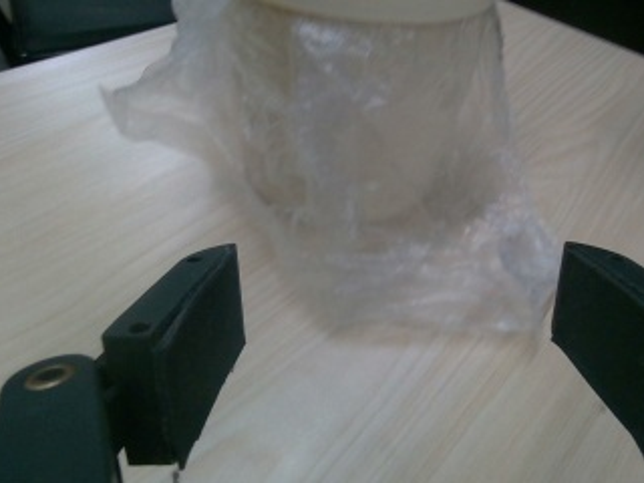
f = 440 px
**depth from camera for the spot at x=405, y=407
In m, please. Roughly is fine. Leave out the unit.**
0.19

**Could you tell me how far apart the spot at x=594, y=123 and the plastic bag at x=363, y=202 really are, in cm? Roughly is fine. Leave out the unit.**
25

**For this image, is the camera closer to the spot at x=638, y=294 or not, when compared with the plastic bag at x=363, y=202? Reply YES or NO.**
YES.

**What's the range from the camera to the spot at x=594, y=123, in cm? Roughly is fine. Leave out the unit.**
34

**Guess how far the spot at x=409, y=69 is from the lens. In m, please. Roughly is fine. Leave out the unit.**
0.18

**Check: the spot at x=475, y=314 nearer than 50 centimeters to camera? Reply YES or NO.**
YES.

